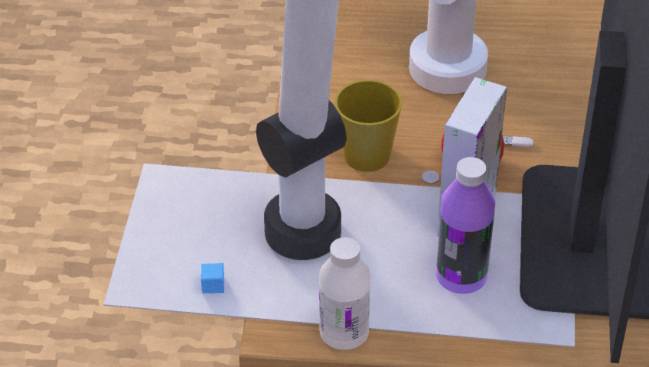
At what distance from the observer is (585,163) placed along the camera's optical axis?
5.332ft

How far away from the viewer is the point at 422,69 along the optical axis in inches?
75.23

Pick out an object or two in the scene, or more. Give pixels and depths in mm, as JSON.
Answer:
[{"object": "bottle", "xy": [465, 229], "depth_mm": 1621}]

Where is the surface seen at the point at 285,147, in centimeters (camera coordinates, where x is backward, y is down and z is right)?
(-160.8, -3.7, -4.1)

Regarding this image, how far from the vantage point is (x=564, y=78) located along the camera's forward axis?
1946mm

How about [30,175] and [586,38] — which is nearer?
[586,38]

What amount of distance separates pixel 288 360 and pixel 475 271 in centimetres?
22.2

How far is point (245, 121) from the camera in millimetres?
2806

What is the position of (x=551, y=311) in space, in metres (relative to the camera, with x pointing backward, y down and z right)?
(-1.671, 0.137, 0.243)

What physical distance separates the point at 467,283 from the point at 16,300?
3.461ft

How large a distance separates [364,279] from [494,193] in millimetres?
268

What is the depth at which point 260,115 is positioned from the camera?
281.8 cm

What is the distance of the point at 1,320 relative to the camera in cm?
247.7

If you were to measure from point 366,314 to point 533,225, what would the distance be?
9.77 inches

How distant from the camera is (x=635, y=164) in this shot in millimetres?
1408

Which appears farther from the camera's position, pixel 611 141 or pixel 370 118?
pixel 370 118

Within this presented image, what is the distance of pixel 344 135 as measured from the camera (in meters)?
1.640

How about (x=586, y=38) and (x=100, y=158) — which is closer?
(x=586, y=38)
